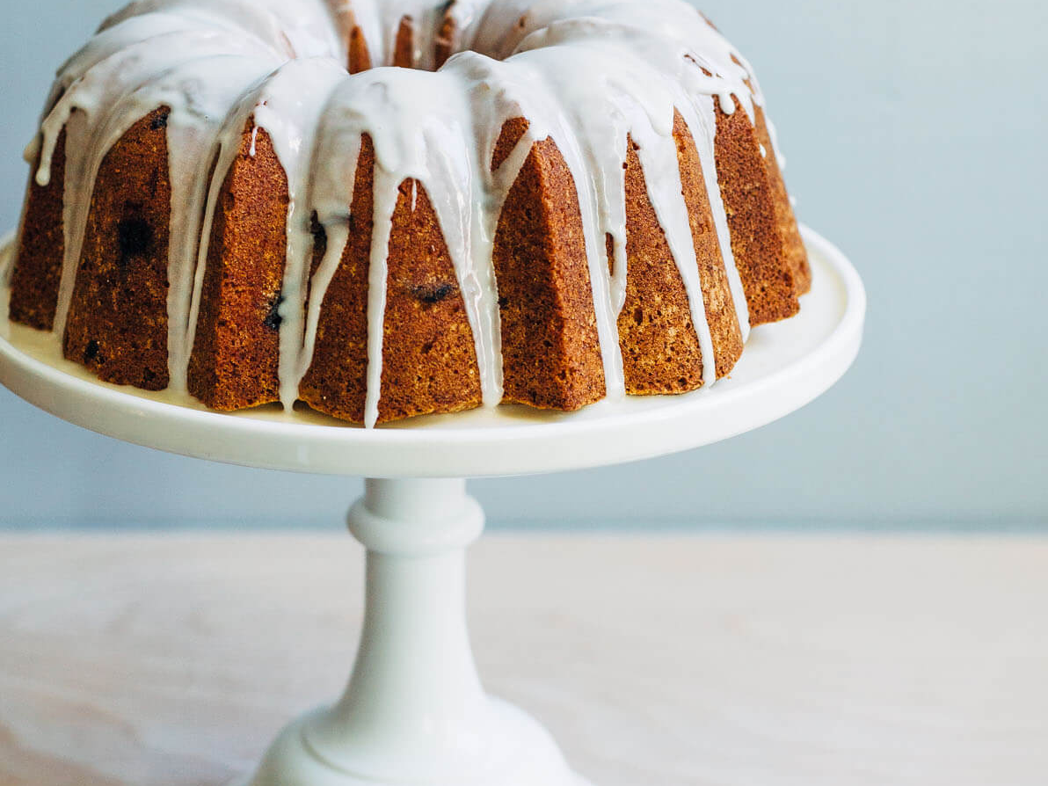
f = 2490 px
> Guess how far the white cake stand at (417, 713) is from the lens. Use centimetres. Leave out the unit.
87.2
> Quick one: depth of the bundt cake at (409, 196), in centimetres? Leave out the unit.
74.1
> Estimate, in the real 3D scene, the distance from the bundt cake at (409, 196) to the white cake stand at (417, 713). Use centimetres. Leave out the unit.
20.6
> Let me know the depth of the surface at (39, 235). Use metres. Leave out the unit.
0.821
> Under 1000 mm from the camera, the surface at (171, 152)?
Yes.
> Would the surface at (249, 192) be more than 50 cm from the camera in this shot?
Yes.
